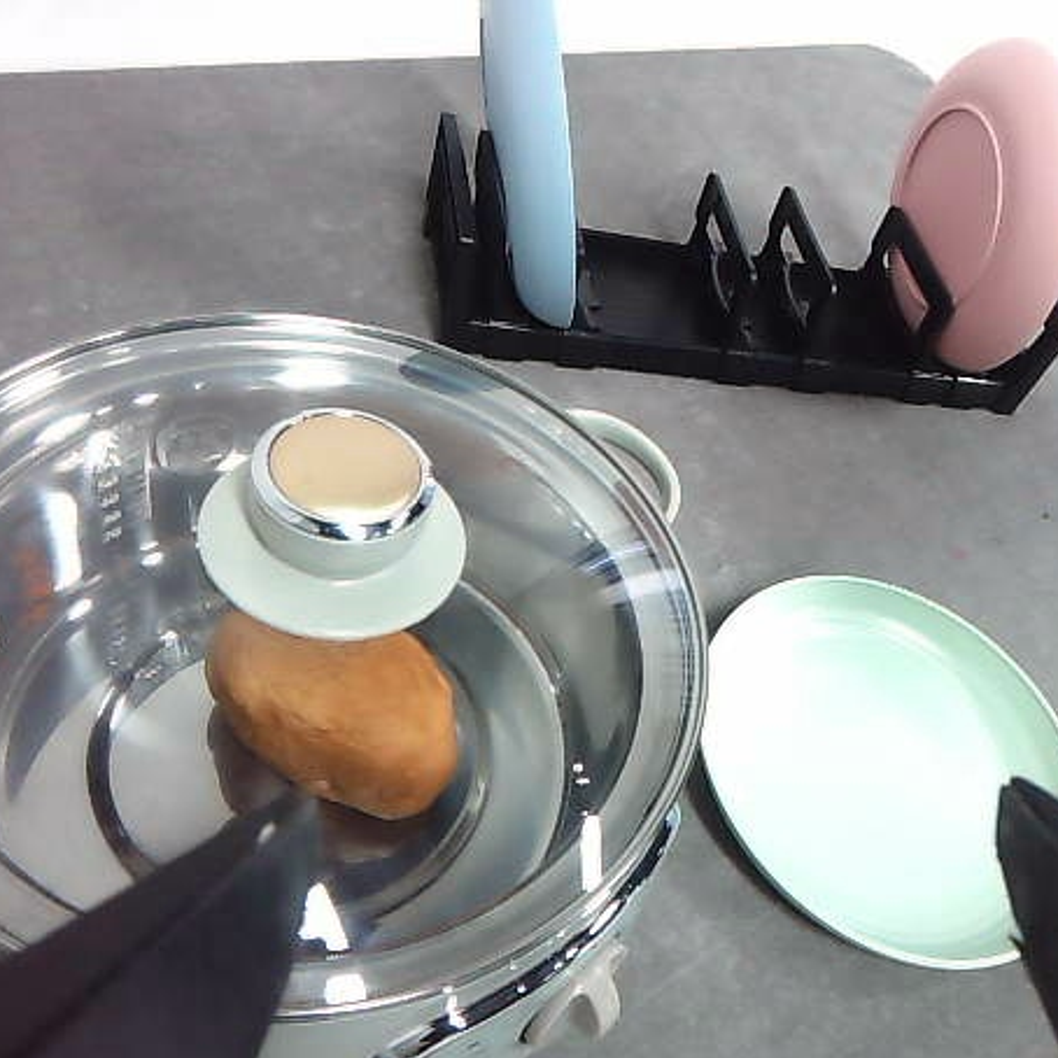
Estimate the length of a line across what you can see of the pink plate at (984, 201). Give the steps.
Physical span ~ 19.1 cm
Opposite edges: (977, 50), (1003, 364)
Span in pixels = sqrt((1003 - 977)**2 + (364 - 50)**2) = 315 px
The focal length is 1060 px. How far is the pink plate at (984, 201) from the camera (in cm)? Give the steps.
Distance = focal length * physical span / span in pixels = 1060 * 19.1 / 315 = 64.3 cm
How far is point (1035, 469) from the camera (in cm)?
73.0
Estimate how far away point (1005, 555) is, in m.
0.66
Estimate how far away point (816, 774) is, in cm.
51.1
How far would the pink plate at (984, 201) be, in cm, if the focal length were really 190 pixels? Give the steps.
Distance = focal length * physical span / span in pixels = 190 * 19.1 / 315 = 11.5 cm
